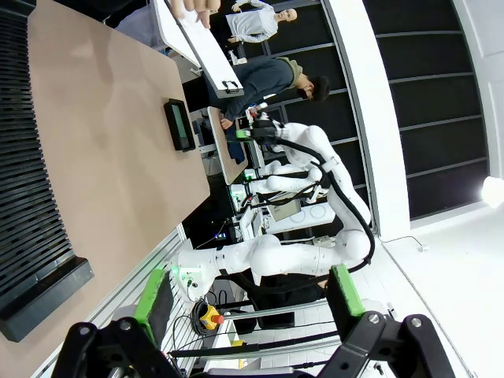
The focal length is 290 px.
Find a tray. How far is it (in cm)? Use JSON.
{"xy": [179, 124], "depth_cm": 95.1}
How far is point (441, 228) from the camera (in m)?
4.348
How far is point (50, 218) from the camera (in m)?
0.337
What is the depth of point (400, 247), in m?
4.315
